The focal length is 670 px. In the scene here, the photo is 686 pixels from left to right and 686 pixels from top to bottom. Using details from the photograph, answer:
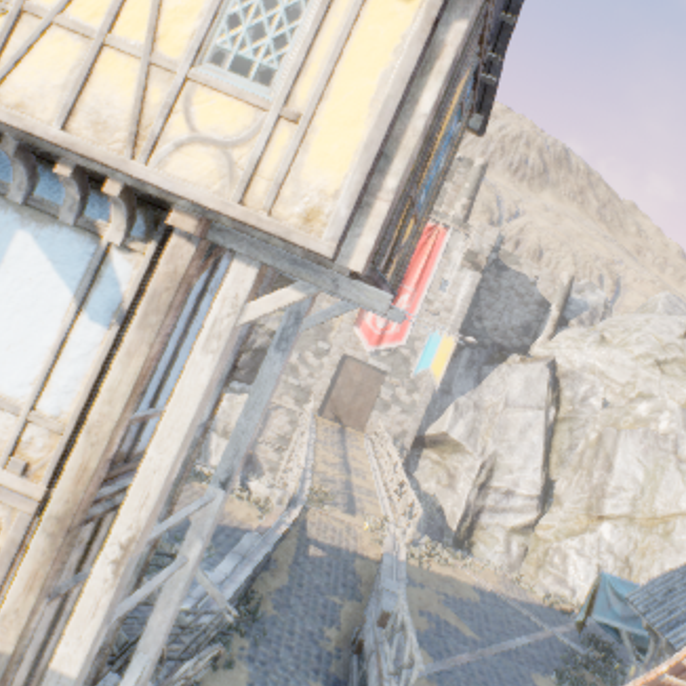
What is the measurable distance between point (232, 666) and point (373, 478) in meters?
15.8

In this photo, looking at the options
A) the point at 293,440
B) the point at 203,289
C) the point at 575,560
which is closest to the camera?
the point at 203,289

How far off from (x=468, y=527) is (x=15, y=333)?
3543 centimetres

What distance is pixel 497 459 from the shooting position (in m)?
40.3

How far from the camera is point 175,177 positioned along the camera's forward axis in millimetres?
5993

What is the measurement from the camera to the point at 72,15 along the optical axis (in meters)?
6.13

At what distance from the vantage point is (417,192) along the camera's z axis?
727 cm

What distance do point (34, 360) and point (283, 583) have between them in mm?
13767

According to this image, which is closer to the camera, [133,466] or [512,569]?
[133,466]

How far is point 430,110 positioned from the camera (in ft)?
18.9

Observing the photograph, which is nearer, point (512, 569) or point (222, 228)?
point (222, 228)

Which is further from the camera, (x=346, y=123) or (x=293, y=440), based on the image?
(x=293, y=440)

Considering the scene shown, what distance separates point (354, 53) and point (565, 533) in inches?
1393

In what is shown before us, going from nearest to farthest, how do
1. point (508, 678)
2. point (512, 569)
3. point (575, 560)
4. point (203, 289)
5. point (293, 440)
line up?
point (203, 289) → point (508, 678) → point (575, 560) → point (512, 569) → point (293, 440)

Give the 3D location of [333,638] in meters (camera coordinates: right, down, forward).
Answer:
(-0.07, 7.25, 17.62)

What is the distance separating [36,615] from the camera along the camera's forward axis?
6.71 meters

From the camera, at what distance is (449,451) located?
41549 mm

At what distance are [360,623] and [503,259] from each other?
3121 cm

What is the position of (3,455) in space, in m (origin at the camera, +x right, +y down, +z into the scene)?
(-3.00, 0.98, 6.78)

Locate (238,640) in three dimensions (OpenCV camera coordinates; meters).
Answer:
(-2.18, 6.65, 16.42)

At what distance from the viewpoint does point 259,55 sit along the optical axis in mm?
5892

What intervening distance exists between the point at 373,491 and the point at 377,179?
2406 cm

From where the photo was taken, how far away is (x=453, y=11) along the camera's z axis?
574 cm
